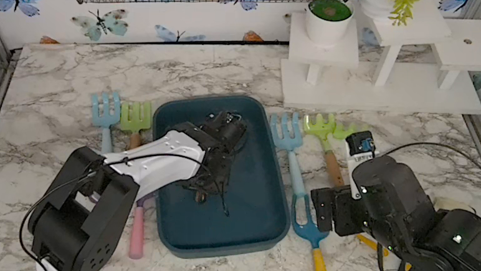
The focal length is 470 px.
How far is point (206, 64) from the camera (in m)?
1.21
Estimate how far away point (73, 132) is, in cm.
108.0
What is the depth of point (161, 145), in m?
0.66
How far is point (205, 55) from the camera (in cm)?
124.1
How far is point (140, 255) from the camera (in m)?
0.89
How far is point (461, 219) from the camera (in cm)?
53.9
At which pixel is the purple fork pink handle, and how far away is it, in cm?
(136, 231), 91.2 cm
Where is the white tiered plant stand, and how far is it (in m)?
(419, 63), 1.221 m
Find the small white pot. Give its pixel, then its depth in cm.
(327, 21), 96.3 cm
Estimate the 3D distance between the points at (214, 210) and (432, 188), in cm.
45.9
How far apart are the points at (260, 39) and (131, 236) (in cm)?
64.5
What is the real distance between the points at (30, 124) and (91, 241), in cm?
64.8
